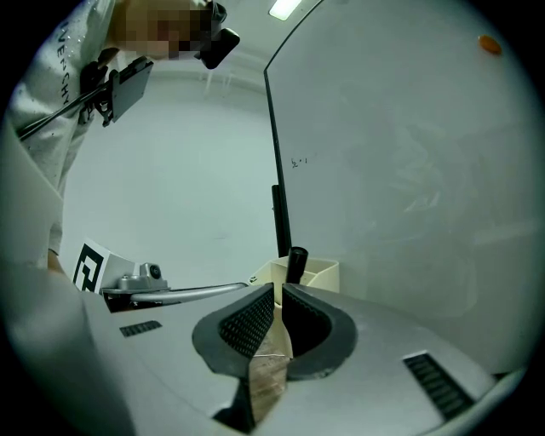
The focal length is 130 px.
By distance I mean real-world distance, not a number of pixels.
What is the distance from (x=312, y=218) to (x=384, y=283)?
0.493 ft

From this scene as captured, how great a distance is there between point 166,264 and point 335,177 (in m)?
1.26

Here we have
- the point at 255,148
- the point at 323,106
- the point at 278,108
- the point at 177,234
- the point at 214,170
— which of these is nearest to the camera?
the point at 323,106

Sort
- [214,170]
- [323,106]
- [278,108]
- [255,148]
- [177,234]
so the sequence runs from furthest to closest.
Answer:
[255,148] > [214,170] > [177,234] > [278,108] > [323,106]

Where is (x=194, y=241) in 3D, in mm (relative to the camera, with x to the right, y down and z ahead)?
(-673, 197, 1003)

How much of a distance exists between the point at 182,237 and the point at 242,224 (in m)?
0.56

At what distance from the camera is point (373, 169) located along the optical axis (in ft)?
0.45

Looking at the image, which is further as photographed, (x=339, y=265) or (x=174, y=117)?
(x=174, y=117)

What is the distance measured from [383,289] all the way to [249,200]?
131.8 centimetres

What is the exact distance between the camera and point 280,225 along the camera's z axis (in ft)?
0.98

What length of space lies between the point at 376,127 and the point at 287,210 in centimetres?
22.3

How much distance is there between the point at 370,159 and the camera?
0.14m

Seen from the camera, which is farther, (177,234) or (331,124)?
(177,234)

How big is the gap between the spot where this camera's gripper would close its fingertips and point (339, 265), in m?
0.13

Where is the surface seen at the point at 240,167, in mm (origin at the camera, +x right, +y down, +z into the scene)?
(-358, -571, 1356)

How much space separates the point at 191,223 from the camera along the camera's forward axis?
100.8 centimetres

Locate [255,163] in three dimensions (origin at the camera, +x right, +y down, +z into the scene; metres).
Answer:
(-0.213, -0.670, 1.474)

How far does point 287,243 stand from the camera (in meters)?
0.28

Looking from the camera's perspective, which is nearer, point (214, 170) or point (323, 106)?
point (323, 106)

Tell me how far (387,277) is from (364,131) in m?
0.20

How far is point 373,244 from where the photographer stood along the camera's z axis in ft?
0.45

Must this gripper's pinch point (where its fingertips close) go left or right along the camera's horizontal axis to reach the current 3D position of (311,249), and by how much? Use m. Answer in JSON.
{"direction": "right", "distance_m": 0.078}

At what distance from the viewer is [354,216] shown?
0.528 feet

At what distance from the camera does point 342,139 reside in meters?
0.17

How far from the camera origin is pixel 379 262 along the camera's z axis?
130mm

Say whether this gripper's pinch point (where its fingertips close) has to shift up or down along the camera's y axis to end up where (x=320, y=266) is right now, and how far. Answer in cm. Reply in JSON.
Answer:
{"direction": "down", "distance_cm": 2.5}

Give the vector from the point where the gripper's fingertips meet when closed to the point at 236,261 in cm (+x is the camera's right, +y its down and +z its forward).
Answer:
(-33.9, 36.0, 106.0)
